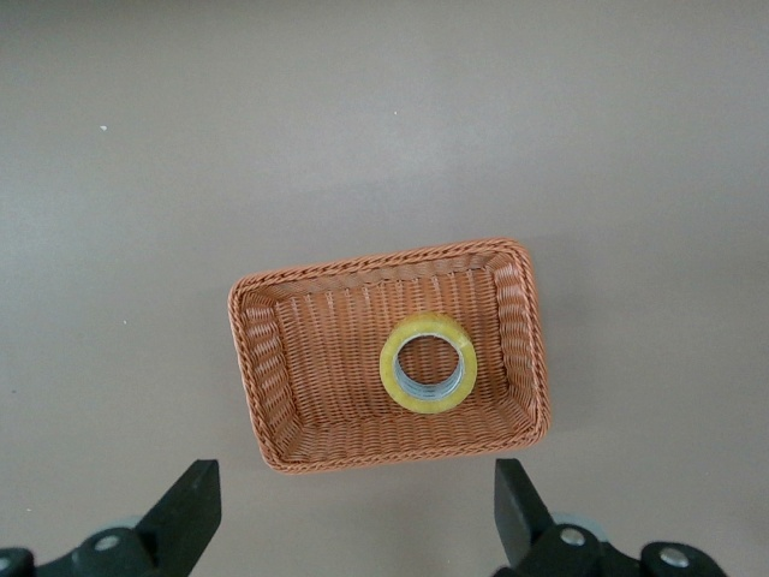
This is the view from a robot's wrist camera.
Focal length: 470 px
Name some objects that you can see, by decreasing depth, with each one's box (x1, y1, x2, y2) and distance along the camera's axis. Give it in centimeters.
1. brown wicker basket: [229, 238, 550, 474], 59.1 cm
2. yellow tape roll: [380, 313, 477, 414], 54.5 cm

